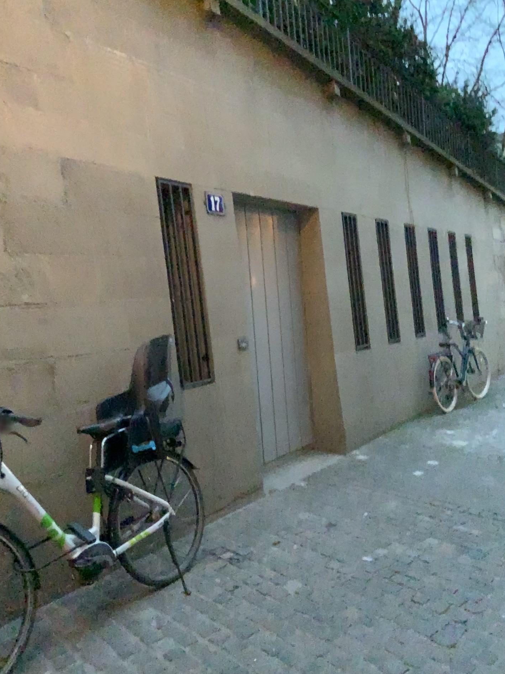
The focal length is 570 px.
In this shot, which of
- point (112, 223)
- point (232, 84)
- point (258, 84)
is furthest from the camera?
point (258, 84)

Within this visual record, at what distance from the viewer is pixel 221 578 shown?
2.99 m

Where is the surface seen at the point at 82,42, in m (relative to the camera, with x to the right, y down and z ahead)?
(-1.00, -1.74, 3.31)

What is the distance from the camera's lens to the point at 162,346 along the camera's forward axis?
3503 mm

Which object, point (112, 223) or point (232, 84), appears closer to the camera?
point (112, 223)

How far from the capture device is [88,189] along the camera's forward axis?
129 inches

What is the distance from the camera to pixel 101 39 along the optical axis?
11.2ft

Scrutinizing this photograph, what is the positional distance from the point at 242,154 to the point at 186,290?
1.33m

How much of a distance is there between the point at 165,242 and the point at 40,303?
1109 millimetres

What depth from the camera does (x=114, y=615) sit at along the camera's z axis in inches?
106

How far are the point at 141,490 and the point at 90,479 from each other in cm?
36

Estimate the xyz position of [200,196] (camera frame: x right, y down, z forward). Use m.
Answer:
(-0.38, -1.02, 4.11)

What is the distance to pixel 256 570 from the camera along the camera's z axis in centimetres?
305

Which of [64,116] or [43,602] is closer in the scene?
[43,602]

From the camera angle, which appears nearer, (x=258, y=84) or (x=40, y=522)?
(x=40, y=522)

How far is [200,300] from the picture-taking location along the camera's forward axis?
4.08m

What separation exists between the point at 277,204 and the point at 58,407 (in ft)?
9.12

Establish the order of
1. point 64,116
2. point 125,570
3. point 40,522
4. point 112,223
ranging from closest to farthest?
point 40,522, point 125,570, point 64,116, point 112,223

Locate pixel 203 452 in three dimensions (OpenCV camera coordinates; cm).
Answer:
(-34, 80, 391)

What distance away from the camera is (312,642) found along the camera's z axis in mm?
2412

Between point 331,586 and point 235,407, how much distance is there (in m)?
1.56

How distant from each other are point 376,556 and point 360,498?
93 cm

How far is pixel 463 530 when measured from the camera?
3.44 m
